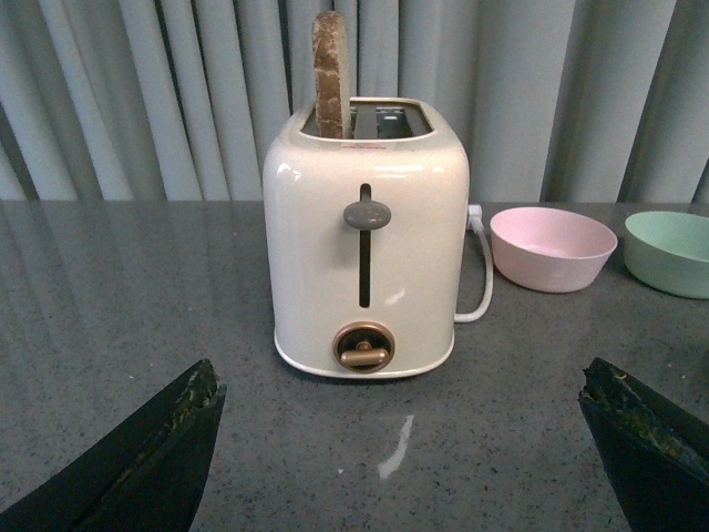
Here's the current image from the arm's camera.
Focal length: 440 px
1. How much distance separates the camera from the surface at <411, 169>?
23 cm.
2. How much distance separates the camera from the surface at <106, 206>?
60 cm.
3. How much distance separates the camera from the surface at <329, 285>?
26 cm.
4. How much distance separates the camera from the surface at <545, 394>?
30 cm.
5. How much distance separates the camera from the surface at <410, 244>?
25 cm.
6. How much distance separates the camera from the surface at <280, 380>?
31 cm.
